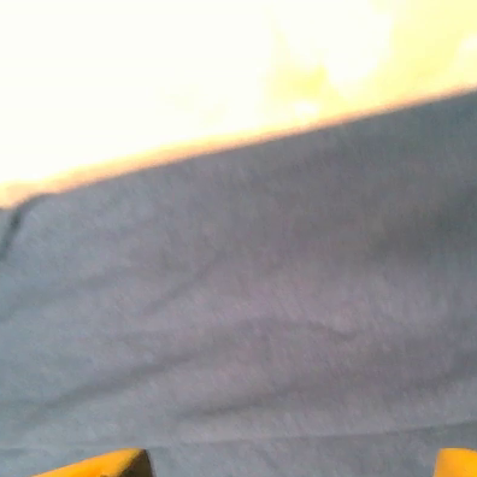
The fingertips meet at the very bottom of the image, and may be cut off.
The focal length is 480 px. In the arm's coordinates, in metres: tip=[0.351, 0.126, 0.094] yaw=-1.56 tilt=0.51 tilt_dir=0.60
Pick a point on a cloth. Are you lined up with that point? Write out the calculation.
Cloth: pixel (294, 316)
Going straight down, the gripper lands at: (359, 382)
Gap right in the image ≈ -0.025 m
Gap up in the image ≈ 0.023 m
Image right, in the arm's axes = (cos(yaw), sin(yaw)) = (cos(-1.56), sin(-1.56)) = (0.011, -1.000)
Image up, in the arm's axes = (-sin(yaw), cos(yaw)) = (1.000, 0.011)
Move = gap right * image right + gap up * image up = -0.025 * (0.011, -1.000) + 0.023 * (1.000, 0.011) = (0.023, 0.025) m
Target = tip + move = (0.351, 0.126) + (0.023, 0.025) = (0.374, 0.151) m
Distance to move = sqrt(0.023^2 + 0.025^2) = 0.034 m
Lined up (within 0.02 m)? 0.034 >= 0.02, so no
